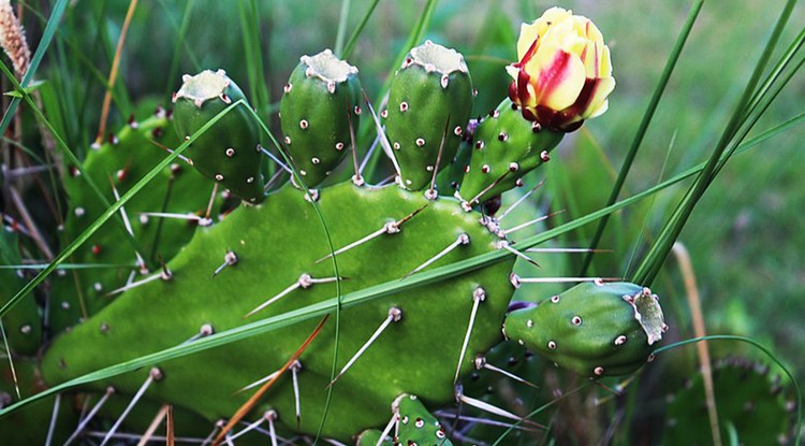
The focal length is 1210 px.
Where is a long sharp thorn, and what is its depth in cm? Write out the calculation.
Pixel: (377, 233)
Edge pixels: (316, 262), (428, 203)
Size in the image = √((428 - 316)² + (262 - 203)²) = 127 px
Real size ≈ 3.1 cm
Distance = focal length · real size / size in the image = 1210 · 3.1 / 127 = 29.5 cm
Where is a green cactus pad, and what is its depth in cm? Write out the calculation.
Pixel: (278, 268)
Edge pixels: (46, 355), (507, 277)
Size in the image = √((507 - 46)² + (355 - 277)²) = 468 px
Real size ≈ 11.9 cm
Distance = focal length · real size / size in the image = 1210 · 11.9 / 468 = 30.8 cm
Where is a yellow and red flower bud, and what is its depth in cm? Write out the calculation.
Pixel: (561, 71)
Edge pixels: (560, 8), (560, 130)
Size in the image = 130 - 8 = 122 px
Real size ≈ 2.7 cm
Distance = focal length · real size / size in the image = 1210 · 2.7 / 122 = 26.8 cm
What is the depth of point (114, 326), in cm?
33.5
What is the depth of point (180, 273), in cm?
32.3
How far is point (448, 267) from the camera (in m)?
0.285
